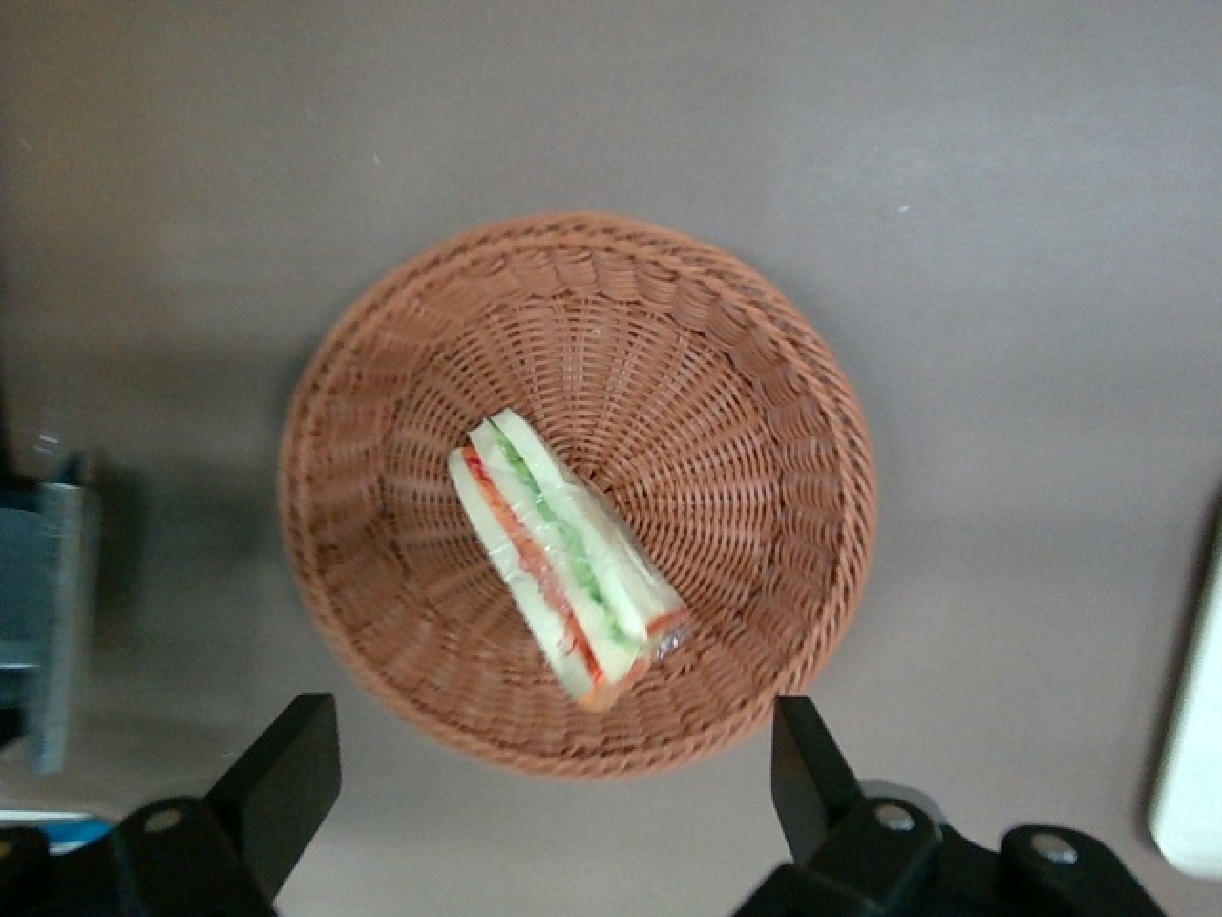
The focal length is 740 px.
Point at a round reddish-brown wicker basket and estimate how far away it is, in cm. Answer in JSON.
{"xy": [384, 383], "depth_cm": 37.7}
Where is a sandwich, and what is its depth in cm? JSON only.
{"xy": [564, 554], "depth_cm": 32.8}
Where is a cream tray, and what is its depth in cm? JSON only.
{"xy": [1194, 767], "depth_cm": 44.0}
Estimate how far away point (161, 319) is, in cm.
39.9
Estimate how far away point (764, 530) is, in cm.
40.1
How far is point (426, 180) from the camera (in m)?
0.373
